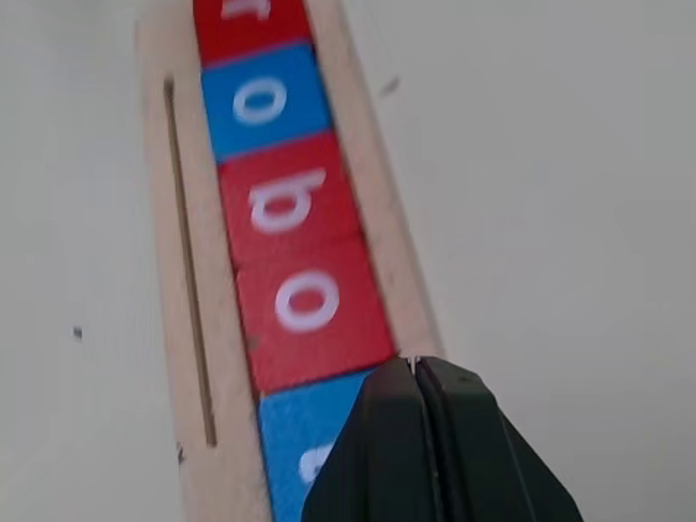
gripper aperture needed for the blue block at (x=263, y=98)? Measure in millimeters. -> 30 millimetres
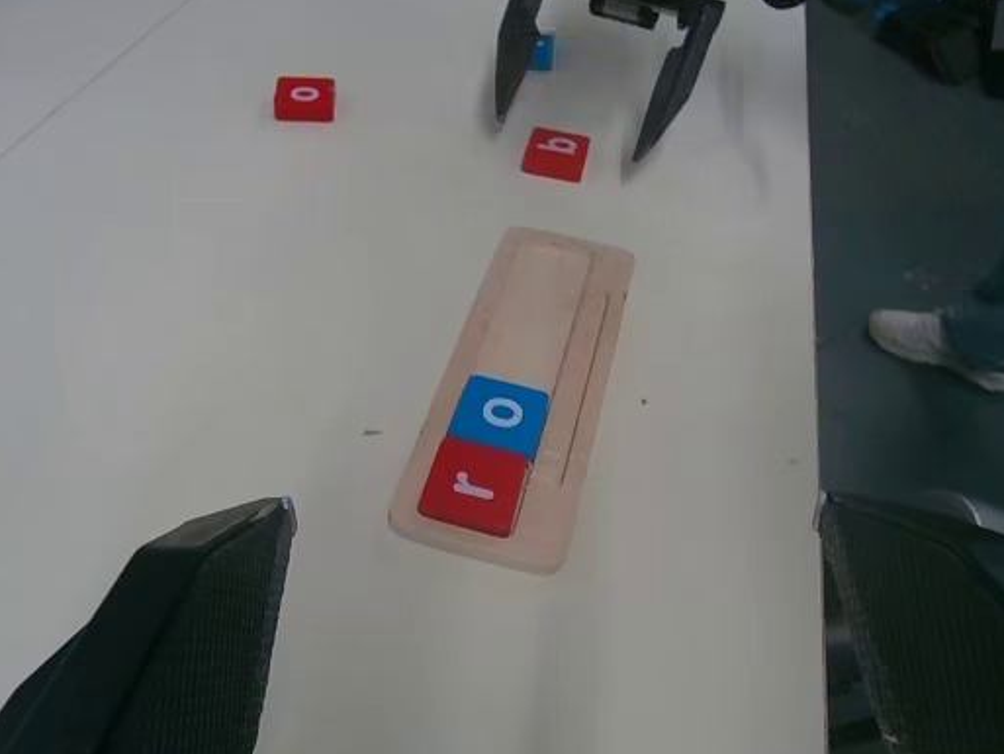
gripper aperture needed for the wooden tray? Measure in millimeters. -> 63 millimetres
